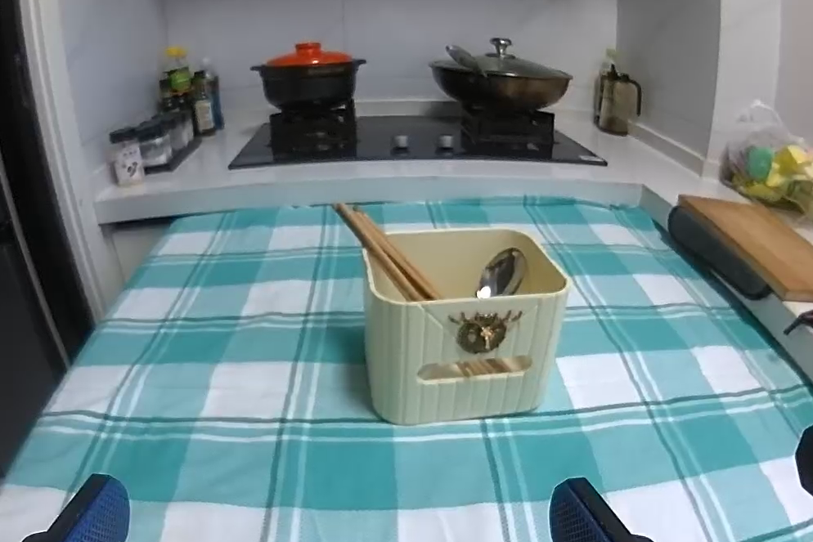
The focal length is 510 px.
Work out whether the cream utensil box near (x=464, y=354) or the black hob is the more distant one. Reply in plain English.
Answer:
The black hob lies farther out.
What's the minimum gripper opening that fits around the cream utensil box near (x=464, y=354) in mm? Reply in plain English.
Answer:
155 millimetres or so.
